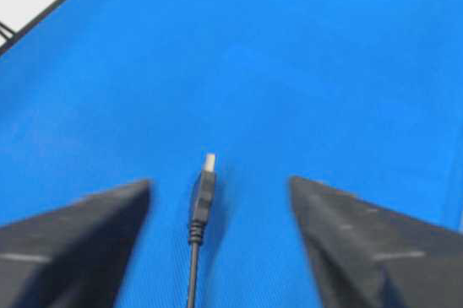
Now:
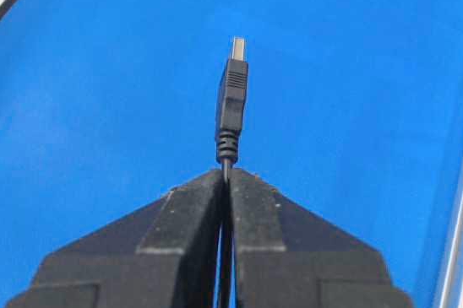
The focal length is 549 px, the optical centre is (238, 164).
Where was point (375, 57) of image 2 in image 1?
[381, 98]
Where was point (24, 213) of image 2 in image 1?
[32, 208]
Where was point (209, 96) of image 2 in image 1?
[223, 118]
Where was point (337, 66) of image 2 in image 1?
[345, 102]
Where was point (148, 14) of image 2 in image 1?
[168, 42]
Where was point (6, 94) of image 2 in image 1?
[25, 98]
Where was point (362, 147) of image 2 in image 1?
[368, 176]
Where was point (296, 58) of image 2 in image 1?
[306, 92]
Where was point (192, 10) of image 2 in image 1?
[210, 42]
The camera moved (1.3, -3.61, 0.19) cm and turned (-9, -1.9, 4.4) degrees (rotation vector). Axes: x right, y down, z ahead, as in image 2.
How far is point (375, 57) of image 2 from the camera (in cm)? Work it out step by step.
Same point in image 1: (381, 98)
Lens distortion: small
Without the rotation = (381, 98) rotated by (9, 1.9, -4.4) degrees = (397, -5)
Shift in y = -5 - 57 = -62 px
Pixels from centre = -5 - 164 = -169 px
Depth = (focal length * move down - pixels from centre * move ahead) / shift = (549 * (-3.61) - (-169) * 0.19) / (-62) = (-1981.89 - (-32.11)) / (-62) = -1949.78 / (-62) = 31.4 cm
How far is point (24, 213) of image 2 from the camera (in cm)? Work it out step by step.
Same point in image 1: (32, 208)
Lens distortion: small
Without the rotation = (32, 208) rotated by (9, 1.9, -4.4) degrees = (54, 136)
Shift in y = 136 - 213 = -77 px
Pixels from centre = 136 - 164 = -28 px
Depth = (focal length * move down - pixels from centre * move ahead) / shift = (549 * (-3.61) - (-28) * 0.19) / (-77) = (-1981.89 - (-5.32)) / (-77) = -1976.57 / (-77) = 25.7 cm
